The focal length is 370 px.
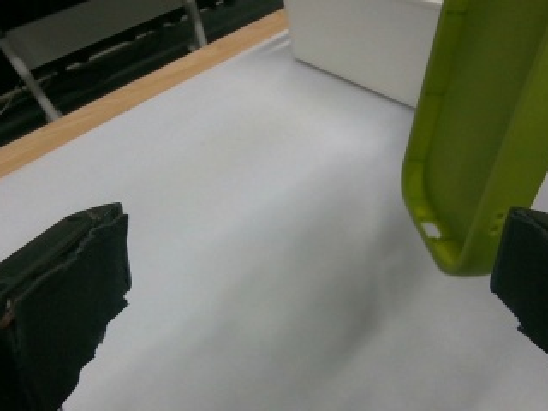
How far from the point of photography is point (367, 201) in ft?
0.876

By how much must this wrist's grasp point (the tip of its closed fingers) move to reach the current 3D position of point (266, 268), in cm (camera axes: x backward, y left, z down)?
(-12.8, 1.6, 3.4)

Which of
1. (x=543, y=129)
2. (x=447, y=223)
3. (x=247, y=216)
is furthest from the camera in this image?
(x=247, y=216)

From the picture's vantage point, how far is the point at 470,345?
19.4cm

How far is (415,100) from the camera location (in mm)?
315

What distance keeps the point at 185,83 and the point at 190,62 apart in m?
0.093

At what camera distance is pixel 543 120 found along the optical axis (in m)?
0.096

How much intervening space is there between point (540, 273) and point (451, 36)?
108 mm

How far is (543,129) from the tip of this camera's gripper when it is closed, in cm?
6.8

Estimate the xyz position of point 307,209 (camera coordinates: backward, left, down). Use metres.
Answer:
(-0.268, -0.024, 0.003)

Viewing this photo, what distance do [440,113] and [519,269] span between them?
9.8 centimetres

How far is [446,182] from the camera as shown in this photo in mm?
157

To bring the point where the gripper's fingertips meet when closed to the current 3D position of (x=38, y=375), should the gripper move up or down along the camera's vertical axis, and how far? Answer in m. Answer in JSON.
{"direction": "down", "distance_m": 0.021}

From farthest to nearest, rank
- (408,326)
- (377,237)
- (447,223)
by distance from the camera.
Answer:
(377,237) > (408,326) > (447,223)

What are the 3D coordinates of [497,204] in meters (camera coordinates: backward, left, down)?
(-0.108, -0.065, 0.000)

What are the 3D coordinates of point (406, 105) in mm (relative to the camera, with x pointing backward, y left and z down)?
(-332, -119, -90)

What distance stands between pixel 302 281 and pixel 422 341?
75 millimetres

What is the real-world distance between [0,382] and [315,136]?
11.41 inches

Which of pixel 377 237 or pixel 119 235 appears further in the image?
pixel 377 237

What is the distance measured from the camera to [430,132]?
0.553ft

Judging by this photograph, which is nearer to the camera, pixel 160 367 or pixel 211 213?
pixel 160 367

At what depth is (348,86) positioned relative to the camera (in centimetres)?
36.4

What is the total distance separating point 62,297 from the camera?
65 millimetres

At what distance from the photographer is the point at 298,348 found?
0.204 m

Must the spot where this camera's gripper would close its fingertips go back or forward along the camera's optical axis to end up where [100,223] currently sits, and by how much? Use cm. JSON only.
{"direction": "back", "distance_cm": 3.3}

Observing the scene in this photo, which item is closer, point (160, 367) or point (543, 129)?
point (543, 129)
